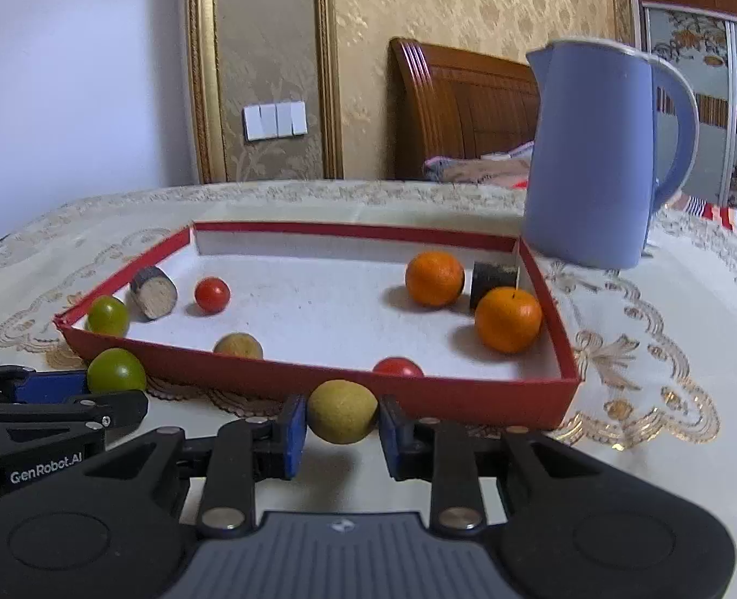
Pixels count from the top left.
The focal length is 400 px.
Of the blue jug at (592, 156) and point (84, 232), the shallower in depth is the blue jug at (592, 156).
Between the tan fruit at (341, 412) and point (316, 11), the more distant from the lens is point (316, 11).
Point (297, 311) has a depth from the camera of 11.3 inches.
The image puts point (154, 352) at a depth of 7.8 inches.
